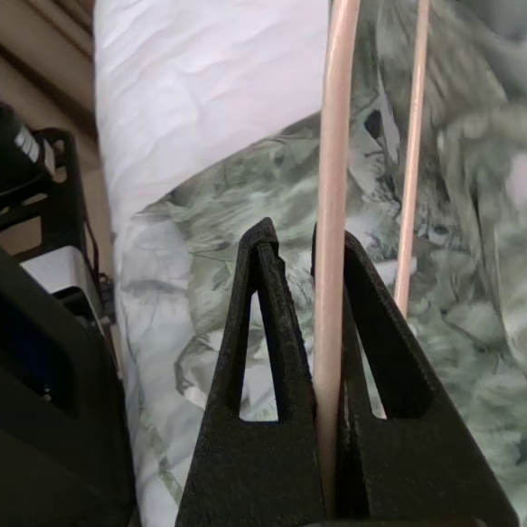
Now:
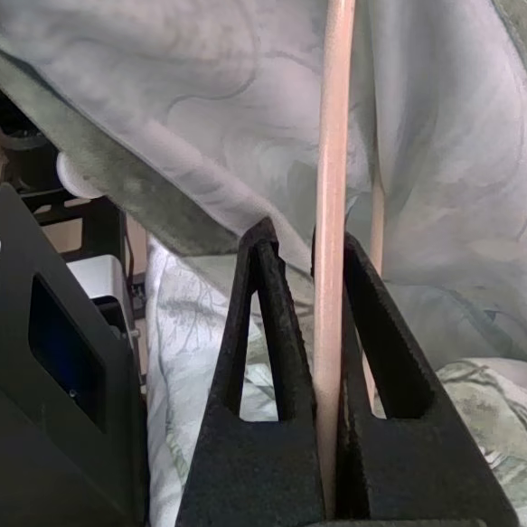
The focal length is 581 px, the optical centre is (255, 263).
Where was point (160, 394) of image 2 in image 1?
[132, 376]
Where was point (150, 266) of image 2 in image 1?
[113, 252]
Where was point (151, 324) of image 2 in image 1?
[118, 310]
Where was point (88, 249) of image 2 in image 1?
[47, 245]
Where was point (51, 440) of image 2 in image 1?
[4, 429]
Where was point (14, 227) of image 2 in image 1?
out of view
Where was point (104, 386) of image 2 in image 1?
[70, 374]
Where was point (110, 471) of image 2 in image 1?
[83, 457]
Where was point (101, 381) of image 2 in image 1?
[67, 370]
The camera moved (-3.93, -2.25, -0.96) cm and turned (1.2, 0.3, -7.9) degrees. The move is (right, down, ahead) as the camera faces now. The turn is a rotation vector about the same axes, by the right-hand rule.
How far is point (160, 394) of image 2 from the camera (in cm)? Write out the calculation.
In image 1: (132, 376)
Lens distortion: small
With the camera's turn undone = (132, 376) rotated by (-1.2, -0.3, 7.9) degrees = (113, 370)
Disparity in x = 113 - 160 = -47 px
Pixels from centre = 113 - 255 = -142 px
Depth = (focal length * move right - pixels from centre * move ahead) / disparity = (581 * (-3.93) - (-142) * (-0.96)) / (-47) = (-2283.33 - 136.32) / (-47) = -2419.65 / (-47) = 51.5 cm
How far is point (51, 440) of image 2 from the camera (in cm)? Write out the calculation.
In image 1: (4, 429)
Lens distortion: small
With the camera's turn undone = (4, 429) rotated by (-1.2, -0.3, 7.9) degrees = (-22, 406)
Disparity in x = -22 - 51 = -73 px
Pixels from centre = -22 - 255 = -277 px
Depth = (focal length * move right - pixels from centre * move ahead) / disparity = (581 * (-3.93) - (-277) * (-0.96)) / (-73) = (-2283.33 - 265.92) / (-73) = -2549.25 / (-73) = 34.9 cm
